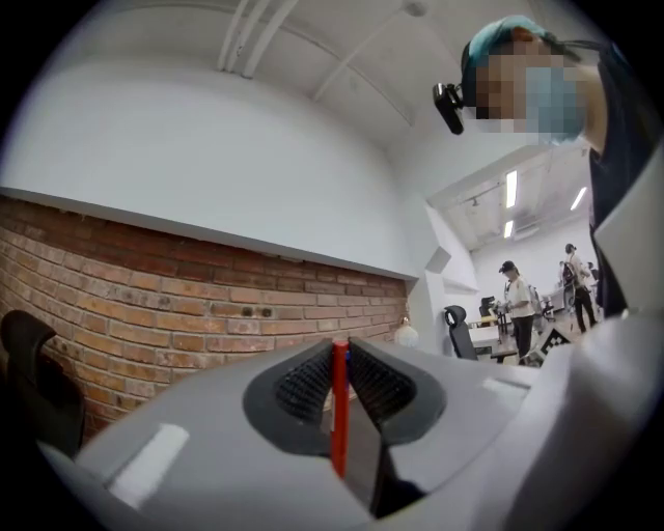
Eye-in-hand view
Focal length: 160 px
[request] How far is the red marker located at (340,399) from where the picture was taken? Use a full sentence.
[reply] The estimated depth of the red marker located at (340,399) from the camera is 9.6 cm.
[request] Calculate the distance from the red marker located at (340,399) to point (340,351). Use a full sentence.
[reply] The red marker located at (340,399) and point (340,351) are 4.1 cm apart.
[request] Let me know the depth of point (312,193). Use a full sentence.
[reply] Point (312,193) is at a depth of 70.2 cm.
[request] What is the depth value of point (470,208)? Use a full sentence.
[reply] Along the camera's viewing axis, point (470,208) is 261.0 cm out.
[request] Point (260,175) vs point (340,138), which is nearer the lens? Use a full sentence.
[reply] Between point (340,138) and point (260,175), the nearer to the camera turns out to be point (260,175).
